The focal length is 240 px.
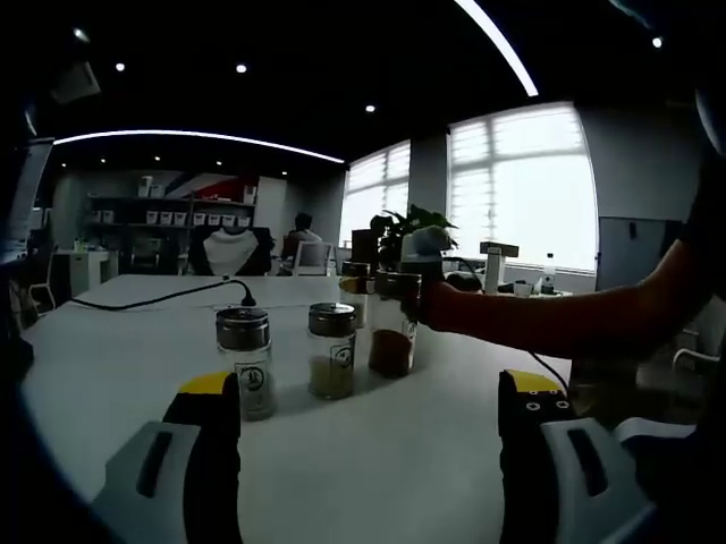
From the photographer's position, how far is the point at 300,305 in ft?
1.892

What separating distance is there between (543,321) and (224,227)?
4.443 ft

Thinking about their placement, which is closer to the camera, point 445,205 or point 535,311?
point 535,311

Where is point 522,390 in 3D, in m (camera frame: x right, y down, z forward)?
(0.064, 0.050, 0.076)

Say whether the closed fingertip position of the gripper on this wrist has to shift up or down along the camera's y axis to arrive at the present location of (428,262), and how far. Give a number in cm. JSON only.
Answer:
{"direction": "up", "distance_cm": 6.3}

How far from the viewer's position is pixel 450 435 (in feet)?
0.502

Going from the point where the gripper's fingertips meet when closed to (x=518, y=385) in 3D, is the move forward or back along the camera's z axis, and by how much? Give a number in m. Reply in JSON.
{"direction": "back", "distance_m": 0.044}

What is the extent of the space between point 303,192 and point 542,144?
16.233 ft

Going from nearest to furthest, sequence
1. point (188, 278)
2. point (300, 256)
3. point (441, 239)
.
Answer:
1. point (441, 239)
2. point (188, 278)
3. point (300, 256)

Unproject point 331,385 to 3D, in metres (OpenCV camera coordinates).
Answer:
(-0.037, 0.107, 0.202)

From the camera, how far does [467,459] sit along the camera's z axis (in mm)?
122

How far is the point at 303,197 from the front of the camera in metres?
5.297

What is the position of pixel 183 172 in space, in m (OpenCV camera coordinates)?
(-3.988, -2.084, 3.559)

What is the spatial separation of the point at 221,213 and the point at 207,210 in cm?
34.4

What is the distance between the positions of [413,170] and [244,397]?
3.309 m

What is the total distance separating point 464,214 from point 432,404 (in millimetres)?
2604

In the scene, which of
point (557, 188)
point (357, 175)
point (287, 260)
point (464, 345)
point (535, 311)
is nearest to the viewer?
point (535, 311)

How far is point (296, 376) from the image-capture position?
23.7cm

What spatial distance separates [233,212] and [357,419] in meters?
5.151

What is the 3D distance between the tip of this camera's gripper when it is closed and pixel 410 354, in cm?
15.8

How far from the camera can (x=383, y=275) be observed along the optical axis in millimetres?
261

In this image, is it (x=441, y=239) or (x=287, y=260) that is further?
(x=287, y=260)

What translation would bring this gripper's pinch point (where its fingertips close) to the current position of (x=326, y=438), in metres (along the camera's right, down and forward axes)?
(-0.032, 0.077, 0.023)

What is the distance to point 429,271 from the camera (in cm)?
33.9

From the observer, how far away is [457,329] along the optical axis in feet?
0.986

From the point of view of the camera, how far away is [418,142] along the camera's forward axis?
294.0cm

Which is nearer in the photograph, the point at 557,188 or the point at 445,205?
the point at 557,188
